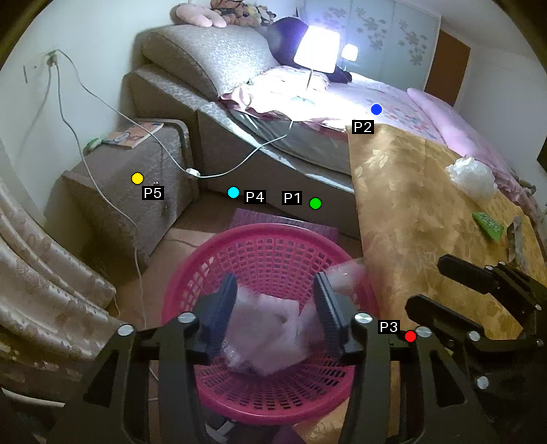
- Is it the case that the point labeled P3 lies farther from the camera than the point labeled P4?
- No
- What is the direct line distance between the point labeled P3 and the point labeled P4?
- 968 millimeters
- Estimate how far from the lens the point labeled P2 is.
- 865 millimeters
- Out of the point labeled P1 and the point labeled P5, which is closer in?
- The point labeled P5
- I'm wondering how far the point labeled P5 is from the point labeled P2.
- 1111 millimeters
